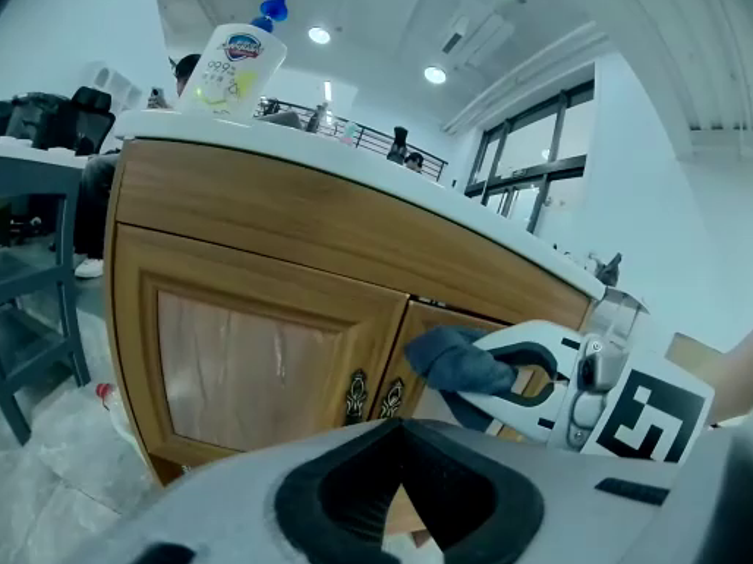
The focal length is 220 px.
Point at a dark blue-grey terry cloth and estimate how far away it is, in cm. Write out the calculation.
Location: (446, 356)
Edge pixels: (440, 391), (487, 351)
Apparent size = √((487 - 440)² + (391 - 351)²) = 62 px
Actual size ≈ 5.3 cm
Depth = focal length · actual size / apparent size = 220 · 5.3 / 62 = 18.8 cm
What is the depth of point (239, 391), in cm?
18.4
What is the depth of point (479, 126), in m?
4.62
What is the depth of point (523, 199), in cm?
340.8
